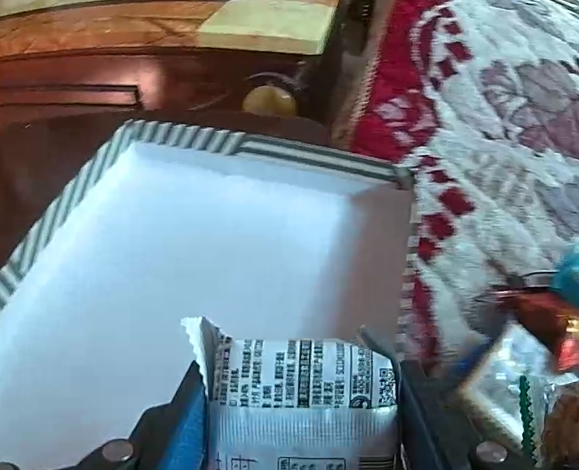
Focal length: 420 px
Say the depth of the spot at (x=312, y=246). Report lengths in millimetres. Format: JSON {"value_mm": 263}
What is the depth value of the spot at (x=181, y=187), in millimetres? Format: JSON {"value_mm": 296}
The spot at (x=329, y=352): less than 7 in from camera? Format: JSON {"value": true}
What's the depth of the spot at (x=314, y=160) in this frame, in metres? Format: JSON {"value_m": 0.282}
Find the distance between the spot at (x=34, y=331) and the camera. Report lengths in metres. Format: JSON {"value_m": 0.214}
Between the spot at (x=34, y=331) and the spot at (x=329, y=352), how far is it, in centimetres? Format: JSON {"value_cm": 20.1}
